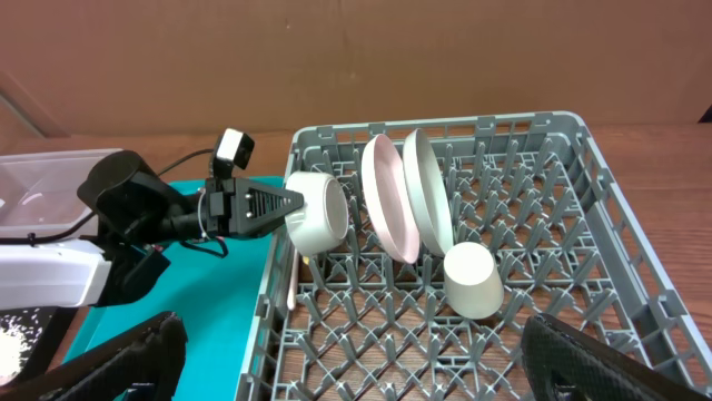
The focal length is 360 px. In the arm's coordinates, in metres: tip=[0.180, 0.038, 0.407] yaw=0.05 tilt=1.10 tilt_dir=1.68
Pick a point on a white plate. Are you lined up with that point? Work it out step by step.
White plate: at (416, 172)
Where the gripper would land if lowered straight down: below the picture
Error right in the picture ≈ 0.047 m
Error up in the picture ≈ 0.263 m
Picture right, in the arm's axes = (cos(yaw), sin(yaw)) = (cos(0.05), sin(0.05)) = (0.999, 0.050)
Picture up, in the arm's axes = (-sin(yaw), cos(yaw)) = (-0.050, 0.999)
Move = error right × picture right + error up × picture up = 0.047 × (0.999, 0.050) + 0.263 × (-0.050, 0.999) = (0.034, 0.265) m
New position = tip + move = (0.180, 0.038) + (0.034, 0.265) = (0.214, 0.303) m
Distance to move = √(0.034² + 0.265²) = 0.267 m
Lined up (within 0.02 m)? 0.267 ≥ 0.02, so no
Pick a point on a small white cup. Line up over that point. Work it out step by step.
Small white cup: at (317, 223)
Where the gripper would land if lowered straight down: below the picture
Error right in the picture ≈ -0.078 m
Error up in the picture ≈ 0.224 m
Picture right, in the arm's axes = (cos(yaw), sin(yaw)) = (cos(0.05), sin(0.05)) = (0.999, 0.050)
Picture up, in the arm's axes = (-sin(yaw), cos(yaw)) = (-0.050, 0.999)
Move = error right × picture right + error up × picture up = -0.078 × (0.999, 0.050) + 0.224 × (-0.050, 0.999) = (-0.089, 0.220) m
New position = tip + move = (0.180, 0.038) + (-0.089, 0.220) = (0.091, 0.258) m
Distance to move = √((-0.089)² + 0.220²) = 0.237 m
Lined up before moving (within 0.02 m)? 0.237 ≥ 0.02, so no
